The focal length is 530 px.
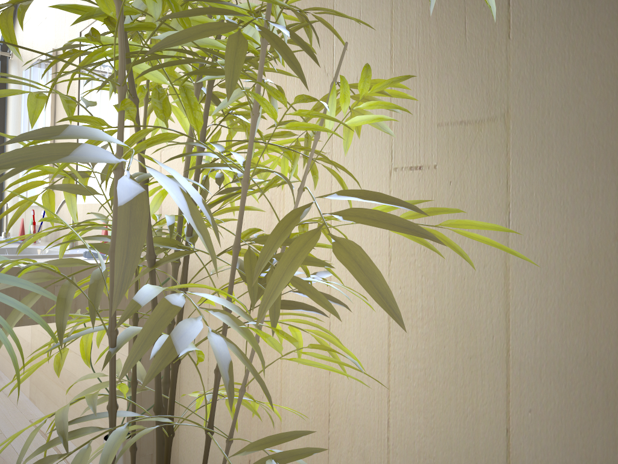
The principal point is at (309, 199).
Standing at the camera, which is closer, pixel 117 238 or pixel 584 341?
pixel 117 238

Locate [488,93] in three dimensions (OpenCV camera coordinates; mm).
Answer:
(323, -191, 960)

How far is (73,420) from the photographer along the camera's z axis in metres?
0.62

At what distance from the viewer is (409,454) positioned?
42.0 inches

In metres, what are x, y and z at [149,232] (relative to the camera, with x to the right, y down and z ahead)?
(-0.21, 0.04, 0.70)

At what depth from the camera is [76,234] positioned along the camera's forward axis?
0.68 metres

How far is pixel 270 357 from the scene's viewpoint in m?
1.42

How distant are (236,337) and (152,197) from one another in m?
0.71

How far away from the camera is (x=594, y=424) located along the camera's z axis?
0.81m

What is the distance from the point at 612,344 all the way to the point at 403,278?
1.31 ft

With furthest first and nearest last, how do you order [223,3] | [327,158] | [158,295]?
[158,295] > [327,158] > [223,3]

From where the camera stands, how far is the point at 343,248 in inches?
18.8

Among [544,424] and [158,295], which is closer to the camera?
[544,424]

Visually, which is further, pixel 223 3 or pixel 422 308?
pixel 422 308

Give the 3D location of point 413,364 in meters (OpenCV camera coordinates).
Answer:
(0.21, 0.33, 1.07)

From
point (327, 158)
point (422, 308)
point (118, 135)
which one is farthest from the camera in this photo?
point (422, 308)

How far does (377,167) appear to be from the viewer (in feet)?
3.79

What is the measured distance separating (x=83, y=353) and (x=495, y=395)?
69 cm

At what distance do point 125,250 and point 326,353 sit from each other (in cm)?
99

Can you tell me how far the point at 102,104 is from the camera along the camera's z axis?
95.3 inches

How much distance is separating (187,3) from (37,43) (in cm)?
309

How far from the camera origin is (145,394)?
1824 mm

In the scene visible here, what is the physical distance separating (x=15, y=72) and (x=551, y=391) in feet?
12.8
